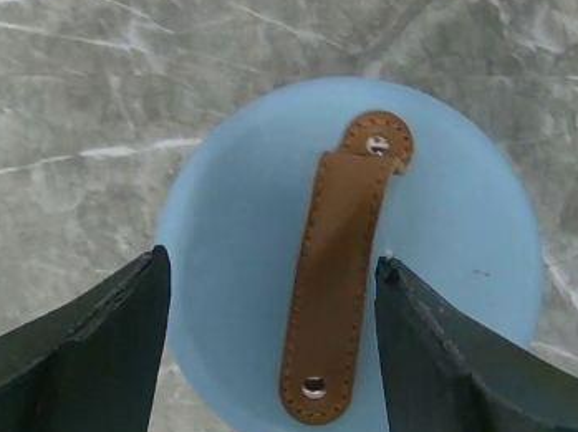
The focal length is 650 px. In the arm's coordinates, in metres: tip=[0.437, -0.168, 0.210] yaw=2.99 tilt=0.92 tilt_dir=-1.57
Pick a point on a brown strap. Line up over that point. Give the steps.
Brown strap: pixel (320, 360)
Going straight down, the gripper lands at: (292, 263)
Offset right in the picture ≈ 0.010 m
Offset up in the picture ≈ -0.024 m
Picture right, in the arm's axes = (cos(yaw), sin(yaw)) = (cos(2.99), sin(2.99)) = (-0.989, 0.151)
Picture up, in the arm's axes = (-sin(yaw), cos(yaw)) = (-0.151, -0.989)
Move = offset right · picture right + offset up · picture up = 0.010 · (-0.989, 0.151) + (-0.024) · (-0.151, -0.989) = (-0.006, 0.025) m
Target = tip + move = (0.437, -0.168) + (-0.006, 0.025) = (0.431, -0.143) m
Length of the move = √((-0.006)² + 0.025²) = 0.026 m
Lined up before the move (within 0.02 m)? 0.026 ≥ 0.02, so no
